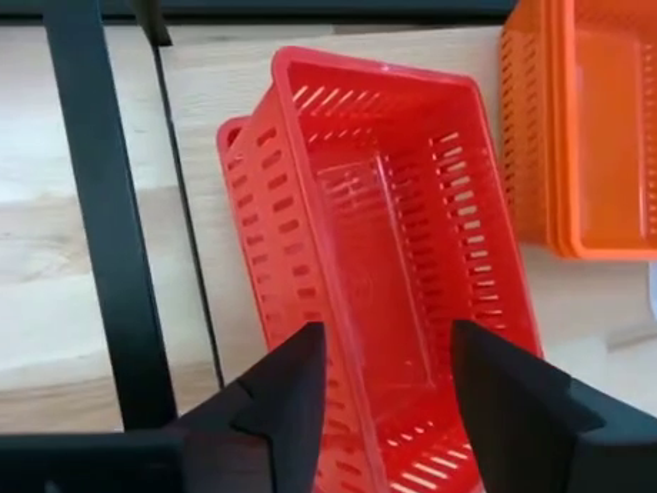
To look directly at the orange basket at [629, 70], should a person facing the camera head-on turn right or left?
Left

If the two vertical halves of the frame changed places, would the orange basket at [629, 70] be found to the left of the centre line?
Yes

